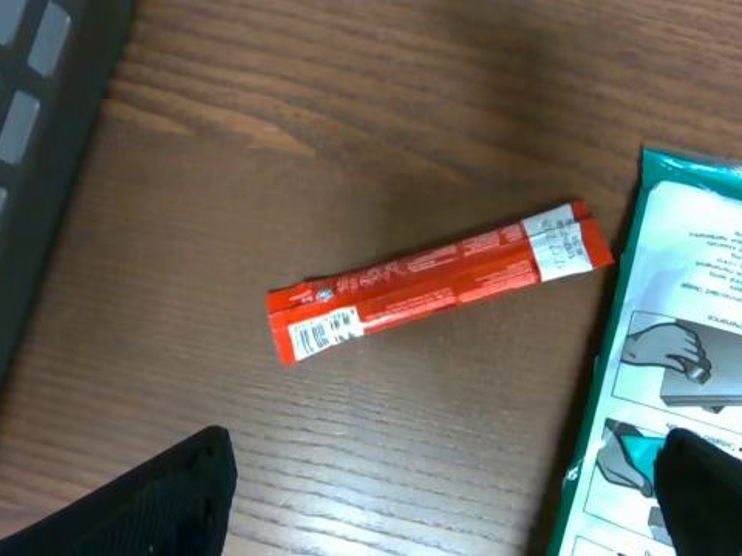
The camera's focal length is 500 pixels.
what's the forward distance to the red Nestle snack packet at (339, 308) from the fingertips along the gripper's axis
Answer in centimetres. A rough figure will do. 13 centimetres.
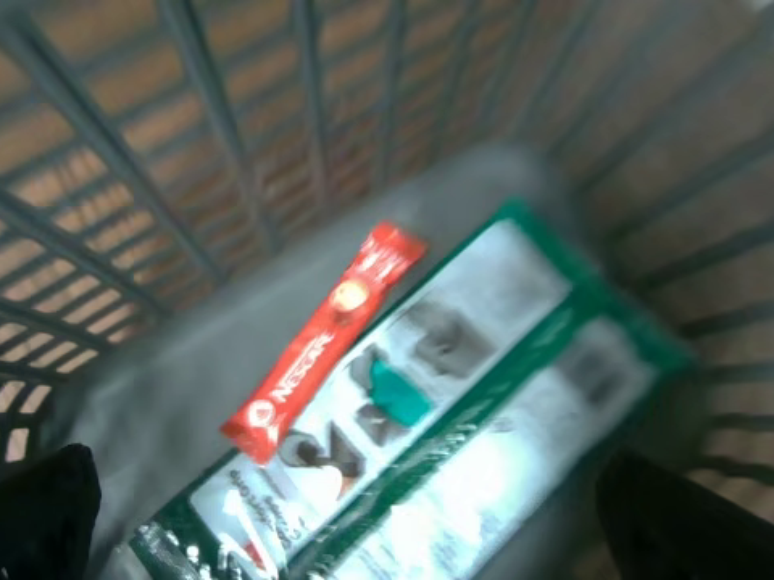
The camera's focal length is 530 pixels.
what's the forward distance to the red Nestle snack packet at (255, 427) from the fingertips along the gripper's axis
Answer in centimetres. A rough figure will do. 16 centimetres.
